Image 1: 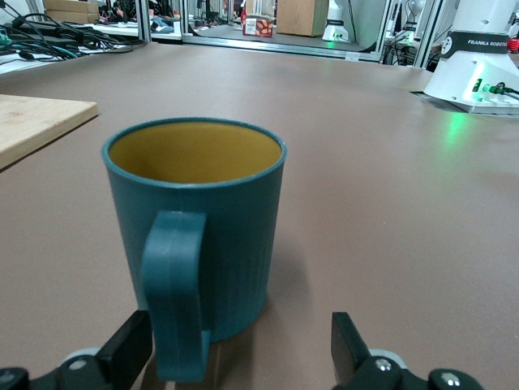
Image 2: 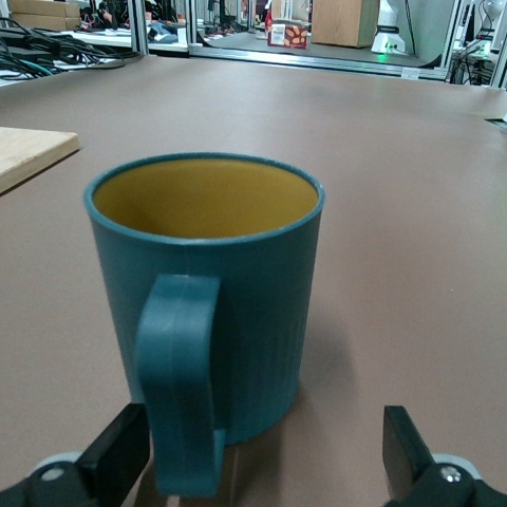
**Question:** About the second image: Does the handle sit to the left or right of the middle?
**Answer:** left

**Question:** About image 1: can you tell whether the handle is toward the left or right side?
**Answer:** left

